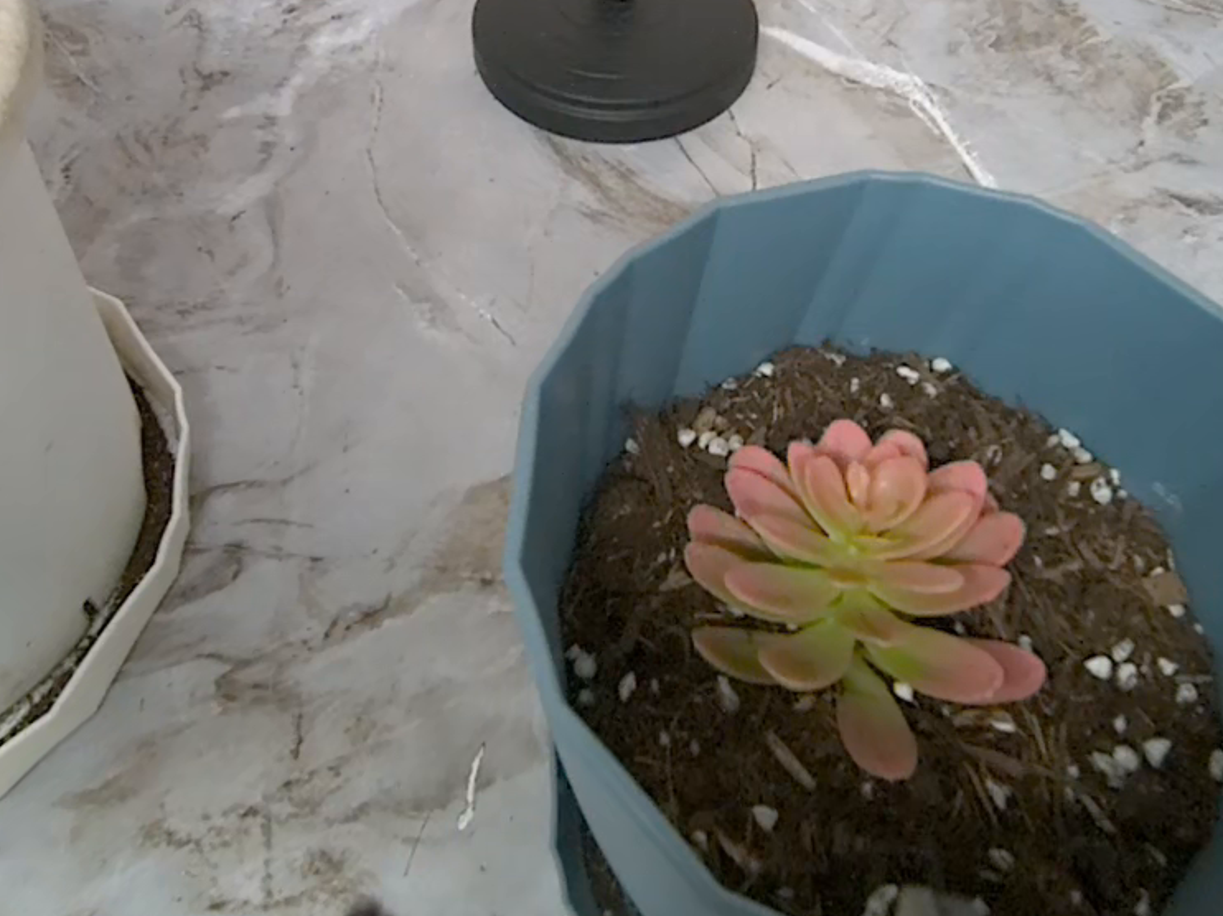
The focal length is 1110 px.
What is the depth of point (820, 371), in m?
0.243
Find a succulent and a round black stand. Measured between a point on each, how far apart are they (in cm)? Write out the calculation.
Succulent: at (856, 536), depth ≈ 20.0 cm
Round black stand: at (604, 70), depth ≈ 40.1 cm
Difference in the image plane ≈ 13.4 cm
Depth difference = 40.1 - 20.0 = 20.1 cm
Distance = √(difference in the image plane² + depth difference²) = √(13.4² + 20.1²) = 24.2 cm
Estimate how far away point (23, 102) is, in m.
0.205
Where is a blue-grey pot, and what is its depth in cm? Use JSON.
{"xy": [856, 262], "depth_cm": 23.3}
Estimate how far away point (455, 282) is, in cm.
36.2
